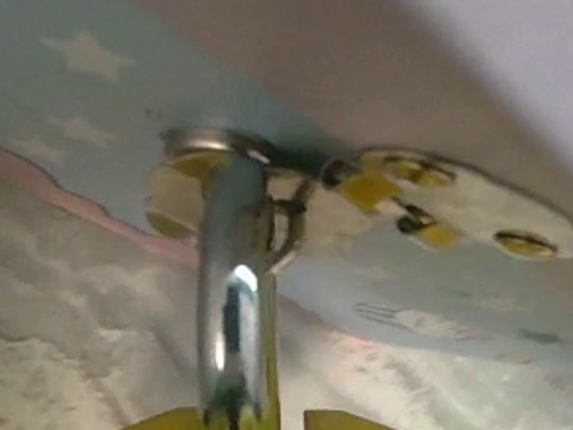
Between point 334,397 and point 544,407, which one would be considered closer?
point 334,397

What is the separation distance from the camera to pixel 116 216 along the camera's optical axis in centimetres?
10.3

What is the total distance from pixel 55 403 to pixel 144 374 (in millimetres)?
15

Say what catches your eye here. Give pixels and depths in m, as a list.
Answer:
- padlock (234, 336): 0.066 m
- brass hasp (391, 203): 0.072 m

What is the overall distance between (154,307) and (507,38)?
0.261ft

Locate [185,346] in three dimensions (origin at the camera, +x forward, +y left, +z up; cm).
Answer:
(12.0, 1.6, -2.0)

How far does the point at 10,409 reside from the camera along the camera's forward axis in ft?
0.32

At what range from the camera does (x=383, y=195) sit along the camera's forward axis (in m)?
0.07

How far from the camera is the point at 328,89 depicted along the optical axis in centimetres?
5.5

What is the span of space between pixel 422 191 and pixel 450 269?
0.94 inches

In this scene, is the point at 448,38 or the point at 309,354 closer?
the point at 448,38

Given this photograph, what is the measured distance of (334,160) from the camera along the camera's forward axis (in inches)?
2.63

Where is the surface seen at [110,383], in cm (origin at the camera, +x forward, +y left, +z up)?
(11.0, 2.5, -2.4)

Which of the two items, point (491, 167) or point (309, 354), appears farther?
point (309, 354)

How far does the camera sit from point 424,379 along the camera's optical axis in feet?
0.55

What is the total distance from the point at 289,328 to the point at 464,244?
0.06 m

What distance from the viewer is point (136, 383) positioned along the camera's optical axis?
11.3cm

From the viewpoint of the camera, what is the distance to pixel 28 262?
0.10 m
